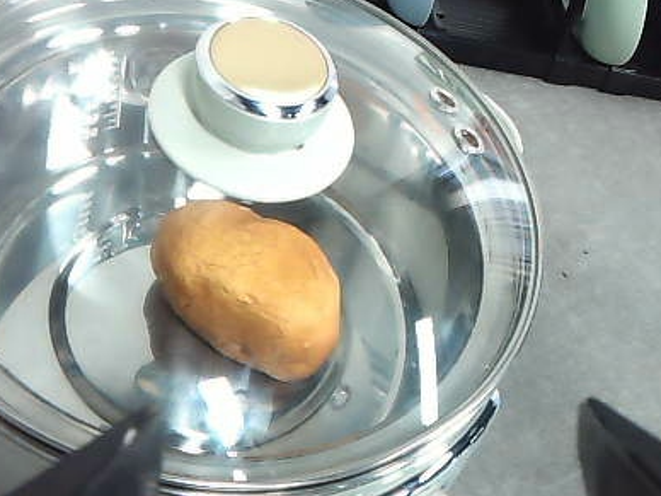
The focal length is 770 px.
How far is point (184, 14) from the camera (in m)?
0.35
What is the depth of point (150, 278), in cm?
37.1
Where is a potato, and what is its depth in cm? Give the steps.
Location: (244, 276)
Edge pixels: (153, 244), (339, 326)
Size in the image = sqrt((339 - 153)**2 + (326 - 244)**2) = 203 px
Real size ~ 8.8 cm
Depth = focal length * real size / size in the image = 770 * 8.8 / 203 = 33.4 cm
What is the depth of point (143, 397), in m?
0.34
